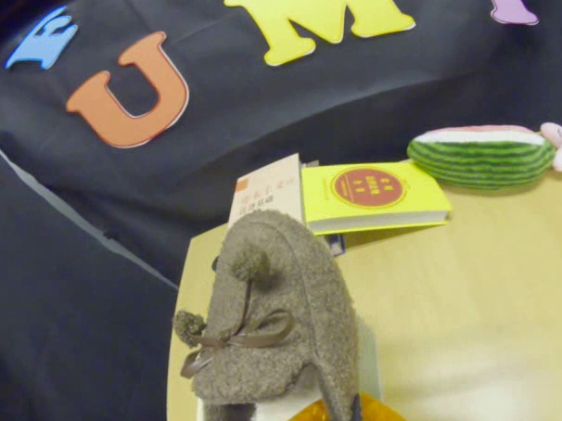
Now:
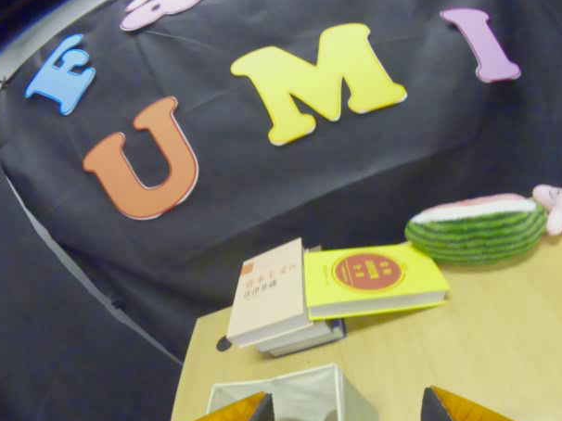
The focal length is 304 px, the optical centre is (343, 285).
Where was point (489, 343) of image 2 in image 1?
[487, 269]
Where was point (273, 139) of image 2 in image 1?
[269, 61]
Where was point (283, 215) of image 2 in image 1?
[280, 131]
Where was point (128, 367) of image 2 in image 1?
[124, 298]
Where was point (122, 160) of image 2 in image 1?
[108, 96]
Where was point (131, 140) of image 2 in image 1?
[116, 76]
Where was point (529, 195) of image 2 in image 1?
[537, 129]
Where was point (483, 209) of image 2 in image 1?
[490, 136]
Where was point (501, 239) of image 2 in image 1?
[507, 167]
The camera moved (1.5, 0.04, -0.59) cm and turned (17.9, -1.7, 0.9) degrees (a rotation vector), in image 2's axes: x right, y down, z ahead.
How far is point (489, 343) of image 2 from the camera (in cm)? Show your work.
Match in image 1: (487, 269)
Lens distortion: too large to triangulate
Estimated depth ≈ 45.6 cm
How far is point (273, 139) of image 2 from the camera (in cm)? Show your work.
Match in image 1: (269, 61)
Lens distortion: too large to triangulate
Estimated depth ≈ 67.3 cm
